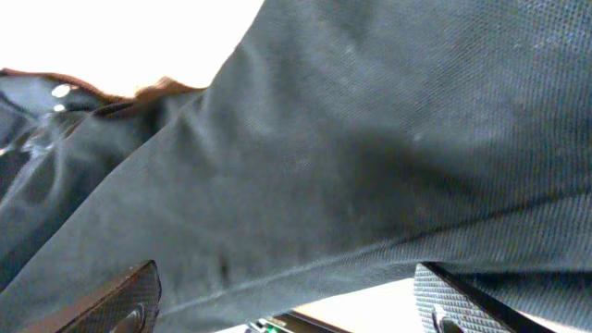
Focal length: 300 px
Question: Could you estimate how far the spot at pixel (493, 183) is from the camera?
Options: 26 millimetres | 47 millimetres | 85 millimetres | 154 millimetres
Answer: 85 millimetres

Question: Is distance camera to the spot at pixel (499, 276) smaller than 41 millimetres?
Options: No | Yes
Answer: No

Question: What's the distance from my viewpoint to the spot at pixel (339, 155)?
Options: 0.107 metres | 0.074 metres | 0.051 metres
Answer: 0.107 metres

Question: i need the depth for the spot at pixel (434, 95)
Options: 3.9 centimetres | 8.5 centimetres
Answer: 8.5 centimetres

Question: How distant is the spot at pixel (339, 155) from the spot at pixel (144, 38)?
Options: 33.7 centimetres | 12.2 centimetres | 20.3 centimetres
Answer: 12.2 centimetres

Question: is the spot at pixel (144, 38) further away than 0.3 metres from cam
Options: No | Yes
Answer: No

